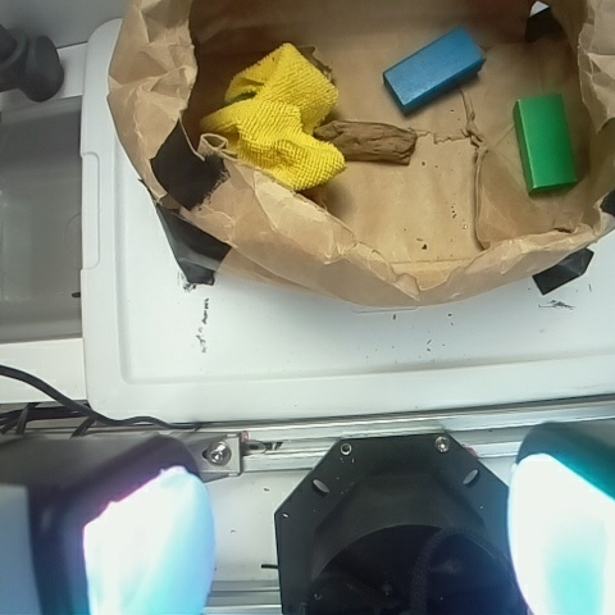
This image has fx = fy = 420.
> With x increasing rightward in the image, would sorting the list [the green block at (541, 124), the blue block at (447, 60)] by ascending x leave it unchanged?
No.
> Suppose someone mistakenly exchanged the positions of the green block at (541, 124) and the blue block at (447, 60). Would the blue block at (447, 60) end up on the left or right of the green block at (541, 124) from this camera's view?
Right.
